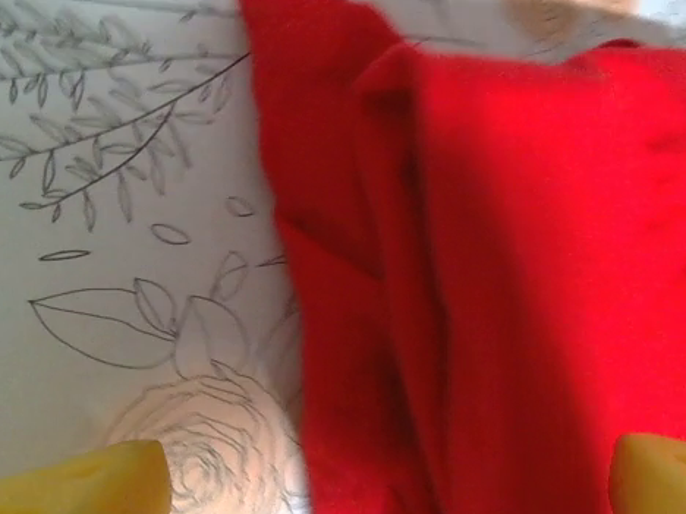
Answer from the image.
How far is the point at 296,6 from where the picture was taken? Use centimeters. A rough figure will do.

11 cm.

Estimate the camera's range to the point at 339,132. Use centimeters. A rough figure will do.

11 cm.

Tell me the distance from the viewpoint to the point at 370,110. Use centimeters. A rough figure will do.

10 cm.

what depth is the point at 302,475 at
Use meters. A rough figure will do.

0.13 m.

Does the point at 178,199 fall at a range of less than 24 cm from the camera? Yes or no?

Yes.

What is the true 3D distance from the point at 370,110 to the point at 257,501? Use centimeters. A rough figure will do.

8 cm.

